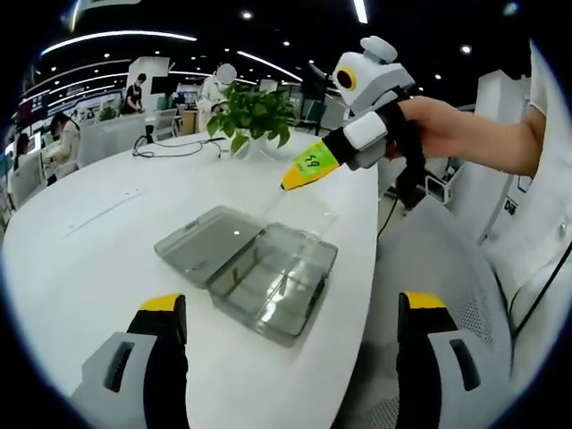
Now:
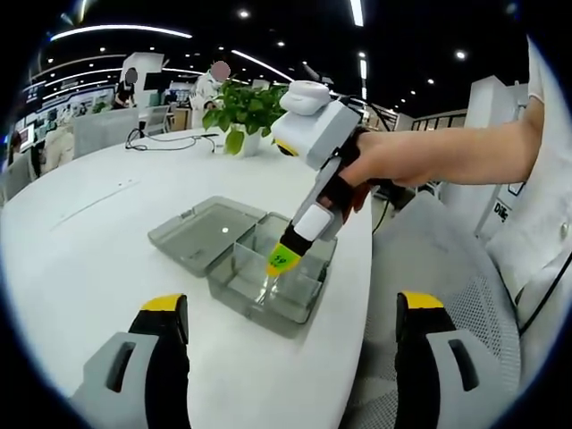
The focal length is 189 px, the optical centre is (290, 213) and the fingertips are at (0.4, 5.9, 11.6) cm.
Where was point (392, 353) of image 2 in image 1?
[392, 356]
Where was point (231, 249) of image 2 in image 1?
[233, 261]
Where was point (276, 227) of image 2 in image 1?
[277, 237]
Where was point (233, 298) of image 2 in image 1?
[234, 309]
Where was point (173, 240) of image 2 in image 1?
[178, 252]
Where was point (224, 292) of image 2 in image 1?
[225, 303]
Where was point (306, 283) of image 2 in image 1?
[305, 293]
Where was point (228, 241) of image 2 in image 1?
[230, 252]
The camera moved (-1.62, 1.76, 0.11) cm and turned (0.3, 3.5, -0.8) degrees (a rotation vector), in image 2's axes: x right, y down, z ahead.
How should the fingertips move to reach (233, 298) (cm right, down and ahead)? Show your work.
Same point in image 1: (234, 309)
Lens distortion: too large to triangulate
Estimated depth ≈ 16.8 cm
Right of the camera ≈ -5.6 cm
Down from the camera ≈ 8.4 cm
From the fingertips = (right, down, depth) − fingertips = (-5.6, 8.4, 16.8) − (0.4, 5.9, 11.6) = (-6.0, 2.5, 5.2) cm
Between the fingers? no
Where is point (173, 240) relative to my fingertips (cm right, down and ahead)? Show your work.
Same point in image 1: (178, 252)
Lens distortion: too large to triangulate
Estimated depth ≈ 22.0 cm
Right of the camera ≈ -15.9 cm
Down from the camera ≈ 3.7 cm
From the fingertips = (right, down, depth) − fingertips = (-15.9, 3.7, 22.0) − (0.4, 5.9, 11.6) = (-16.3, -2.2, 10.4) cm
Between the fingers? no
